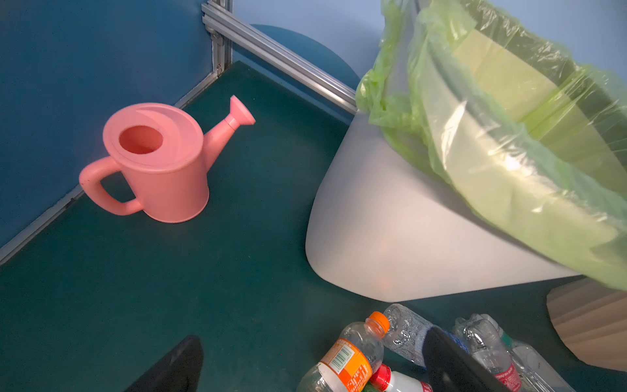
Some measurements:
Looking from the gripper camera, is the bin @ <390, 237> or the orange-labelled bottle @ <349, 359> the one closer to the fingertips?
The bin
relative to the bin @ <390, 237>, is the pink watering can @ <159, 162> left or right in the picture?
Left
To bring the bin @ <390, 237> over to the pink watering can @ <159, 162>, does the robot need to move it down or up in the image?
Up
